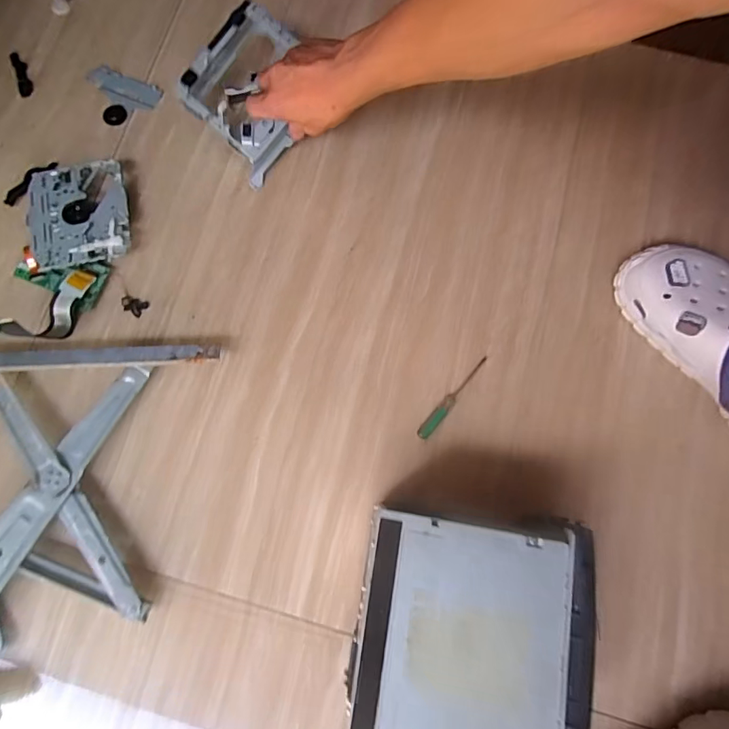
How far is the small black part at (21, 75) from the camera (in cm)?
59.7
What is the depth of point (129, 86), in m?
0.589
